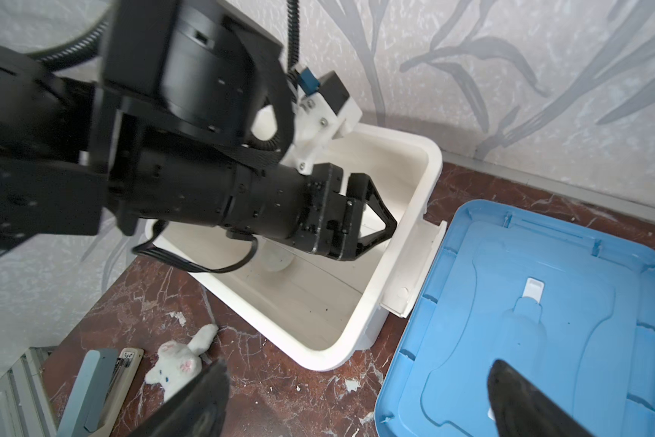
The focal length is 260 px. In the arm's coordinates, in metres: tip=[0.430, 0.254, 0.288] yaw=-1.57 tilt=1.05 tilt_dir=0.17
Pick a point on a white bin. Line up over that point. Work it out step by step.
White bin: pixel (320, 305)
Going straight down, the gripper lands at: (413, 386)
Gap right in the image ≈ -0.131 m
Gap up in the image ≈ 0.105 m
Image right, in the arm's axes = (cos(yaw), sin(yaw)) = (cos(-1.57), sin(-1.57)) = (0.001, -1.000)
Image up, in the arm's axes = (-sin(yaw), cos(yaw)) = (1.000, 0.001)
Move = gap right × image right + gap up × image up = -0.131 × (0.001, -1.000) + 0.105 × (1.000, 0.001) = (0.105, 0.131) m
Goal = tip + move = (0.430, 0.254) + (0.105, 0.131) = (0.535, 0.385) m
Distance to move = √(0.105² + 0.131²) = 0.168 m
Lined up to begin with (within 0.02 m)? 0.168 ≥ 0.02, so no
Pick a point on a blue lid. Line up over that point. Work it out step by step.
Blue lid: pixel (589, 343)
Going straight down, the gripper lands at: (413, 386)
Gap right in the image ≈ 0.202 m
Gap up in the image ≈ 0.037 m
Image right, in the arm's axes = (cos(yaw), sin(yaw)) = (cos(-1.57), sin(-1.57)) = (0.001, -1.000)
Image up, in the arm's axes = (-sin(yaw), cos(yaw)) = (1.000, 0.001)
Move = gap right × image right + gap up × image up = 0.202 × (0.001, -1.000) + 0.037 × (1.000, 0.001) = (0.037, -0.202) m
Goal = tip + move = (0.430, 0.254) + (0.037, -0.202) = (0.467, 0.052) m
Distance to move = √(0.037² + (-0.202)²) = 0.205 m
Lined up to begin with (within 0.02 m)? 0.205 ≥ 0.02, so no
